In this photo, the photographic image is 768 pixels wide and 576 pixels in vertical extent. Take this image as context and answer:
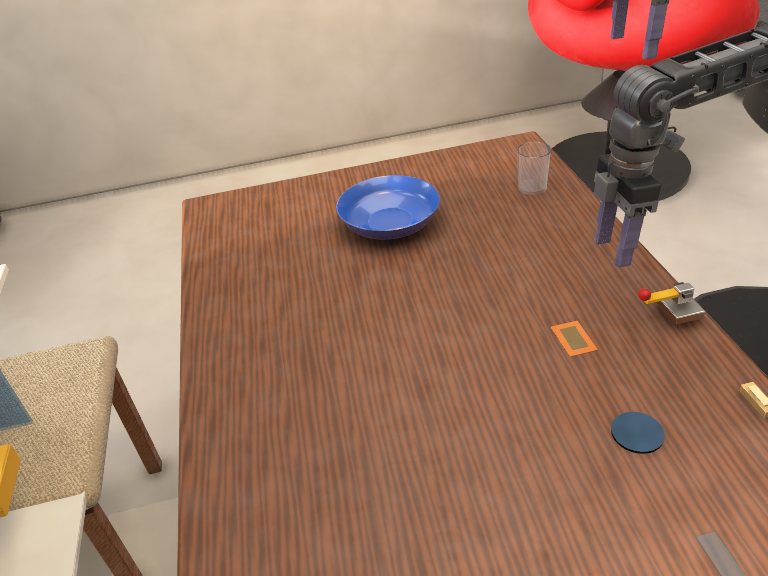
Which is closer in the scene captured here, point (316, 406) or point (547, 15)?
point (316, 406)

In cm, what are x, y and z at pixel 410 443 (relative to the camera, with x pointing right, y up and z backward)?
(4.1, -24.1, -105.7)

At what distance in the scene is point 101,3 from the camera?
2.925 metres

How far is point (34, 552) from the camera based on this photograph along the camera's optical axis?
128.4cm

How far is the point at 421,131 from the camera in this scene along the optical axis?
364.2cm

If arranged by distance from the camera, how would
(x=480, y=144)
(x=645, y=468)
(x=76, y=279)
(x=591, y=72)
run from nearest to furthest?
(x=645, y=468), (x=480, y=144), (x=76, y=279), (x=591, y=72)

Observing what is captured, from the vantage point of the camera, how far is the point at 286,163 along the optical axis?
11.499ft

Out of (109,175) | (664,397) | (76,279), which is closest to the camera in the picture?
(664,397)

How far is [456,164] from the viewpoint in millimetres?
1725

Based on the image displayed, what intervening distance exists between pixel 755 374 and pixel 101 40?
293.2cm

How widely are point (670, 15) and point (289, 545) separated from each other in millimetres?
2216

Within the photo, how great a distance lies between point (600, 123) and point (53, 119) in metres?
2.678

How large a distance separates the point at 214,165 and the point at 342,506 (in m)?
2.791

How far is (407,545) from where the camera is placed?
92.4 centimetres

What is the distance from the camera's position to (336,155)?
3.521m

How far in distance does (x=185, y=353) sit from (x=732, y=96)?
342.4 centimetres

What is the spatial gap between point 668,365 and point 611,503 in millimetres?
298

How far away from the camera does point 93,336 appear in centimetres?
257.0

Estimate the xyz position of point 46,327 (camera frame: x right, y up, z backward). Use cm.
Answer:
(-130.7, -15.3, -263.9)

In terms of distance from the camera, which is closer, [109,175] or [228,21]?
[228,21]

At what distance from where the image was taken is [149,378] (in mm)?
2364

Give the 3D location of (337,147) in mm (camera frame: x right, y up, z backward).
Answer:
(-245, 740, -3590)

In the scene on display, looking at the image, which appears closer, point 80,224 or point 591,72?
point 80,224
